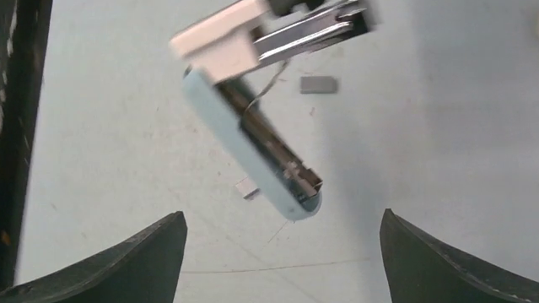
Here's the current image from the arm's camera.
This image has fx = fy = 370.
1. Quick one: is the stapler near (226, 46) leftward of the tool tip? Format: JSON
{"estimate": true}
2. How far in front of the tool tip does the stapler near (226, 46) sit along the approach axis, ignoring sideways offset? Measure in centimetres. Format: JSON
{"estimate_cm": 7.1}
